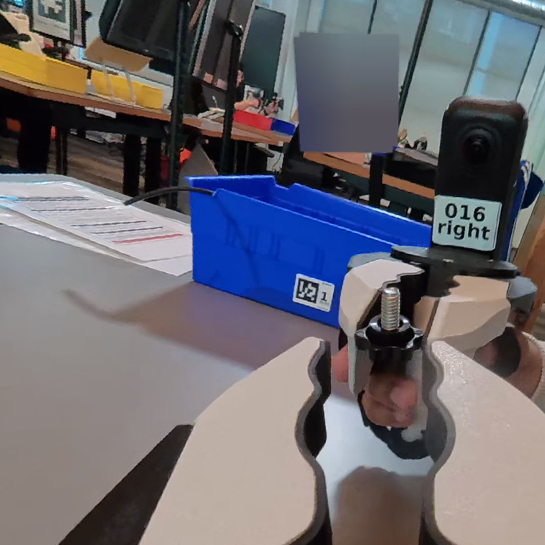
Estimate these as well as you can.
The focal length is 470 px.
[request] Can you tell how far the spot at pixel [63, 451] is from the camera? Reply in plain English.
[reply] Estimated at 256 millimetres.
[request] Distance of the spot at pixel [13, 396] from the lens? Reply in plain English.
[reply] I'd say 297 millimetres.
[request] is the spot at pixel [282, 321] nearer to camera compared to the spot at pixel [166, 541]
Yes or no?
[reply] no
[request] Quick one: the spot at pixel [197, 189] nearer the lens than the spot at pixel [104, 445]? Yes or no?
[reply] no
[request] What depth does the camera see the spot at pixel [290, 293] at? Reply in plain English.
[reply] It's 496 millimetres away.
